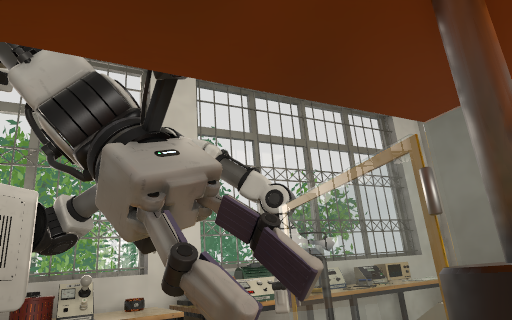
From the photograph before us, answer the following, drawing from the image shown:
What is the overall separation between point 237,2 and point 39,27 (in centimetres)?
6.6

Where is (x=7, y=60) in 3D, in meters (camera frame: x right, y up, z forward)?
(-0.241, 0.096, 0.342)

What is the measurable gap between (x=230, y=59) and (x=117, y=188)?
127 millimetres

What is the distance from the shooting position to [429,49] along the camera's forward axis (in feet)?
0.483

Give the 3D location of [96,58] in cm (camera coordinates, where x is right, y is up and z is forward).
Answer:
(-6.1, 3.9, 13.5)

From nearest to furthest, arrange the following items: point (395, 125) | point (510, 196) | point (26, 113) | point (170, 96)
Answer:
point (510, 196) → point (170, 96) → point (26, 113) → point (395, 125)

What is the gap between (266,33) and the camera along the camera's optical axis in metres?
0.129

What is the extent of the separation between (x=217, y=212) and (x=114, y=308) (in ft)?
8.136

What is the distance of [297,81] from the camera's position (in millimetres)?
163

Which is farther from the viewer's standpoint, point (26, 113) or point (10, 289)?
point (10, 289)

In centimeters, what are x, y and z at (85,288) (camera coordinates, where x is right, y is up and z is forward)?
(-89.0, -67.1, 184.2)

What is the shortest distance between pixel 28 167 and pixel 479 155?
2923 millimetres

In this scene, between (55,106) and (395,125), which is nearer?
(55,106)

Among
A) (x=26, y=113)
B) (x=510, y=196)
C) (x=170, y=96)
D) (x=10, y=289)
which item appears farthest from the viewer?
(x=10, y=289)

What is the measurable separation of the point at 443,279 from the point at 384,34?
99 millimetres

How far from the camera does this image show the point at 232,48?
0.136 metres

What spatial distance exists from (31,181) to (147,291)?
111.8 centimetres

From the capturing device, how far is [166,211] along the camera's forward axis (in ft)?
0.689

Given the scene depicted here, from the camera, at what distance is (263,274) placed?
2632 millimetres

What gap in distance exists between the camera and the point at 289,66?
151 mm

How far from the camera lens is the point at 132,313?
204.9 cm

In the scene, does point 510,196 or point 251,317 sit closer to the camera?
point 510,196

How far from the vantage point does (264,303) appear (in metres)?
2.111
